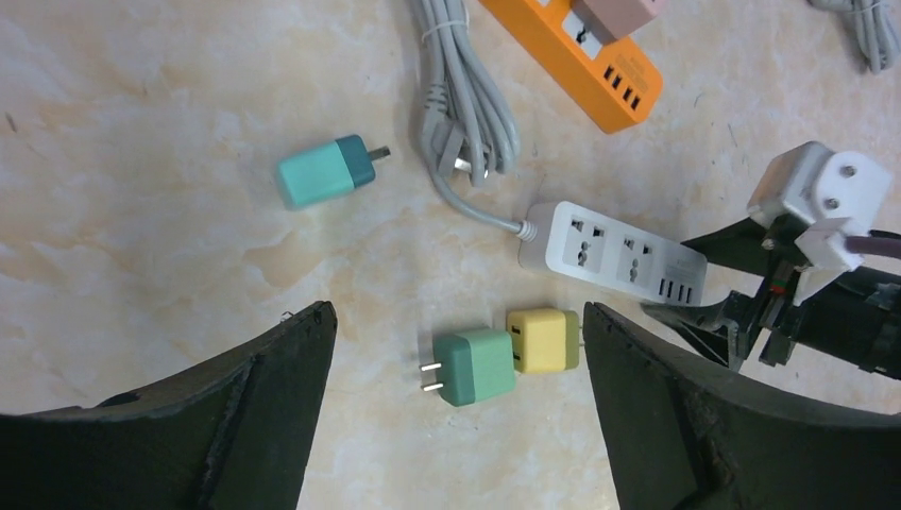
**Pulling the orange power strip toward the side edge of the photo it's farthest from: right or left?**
left

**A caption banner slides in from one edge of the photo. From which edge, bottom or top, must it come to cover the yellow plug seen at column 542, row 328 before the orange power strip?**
bottom

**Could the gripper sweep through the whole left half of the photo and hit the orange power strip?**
no

